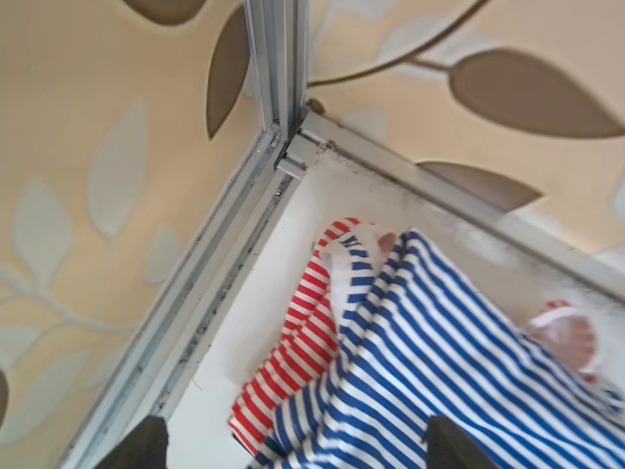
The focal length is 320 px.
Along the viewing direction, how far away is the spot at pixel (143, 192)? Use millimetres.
205 millimetres
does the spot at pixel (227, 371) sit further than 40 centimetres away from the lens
No
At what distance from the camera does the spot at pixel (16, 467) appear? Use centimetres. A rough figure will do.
20 centimetres
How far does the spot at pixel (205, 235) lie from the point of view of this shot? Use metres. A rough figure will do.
0.32 metres
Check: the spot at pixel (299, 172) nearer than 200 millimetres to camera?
No
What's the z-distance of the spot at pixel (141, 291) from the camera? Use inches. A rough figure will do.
10 inches
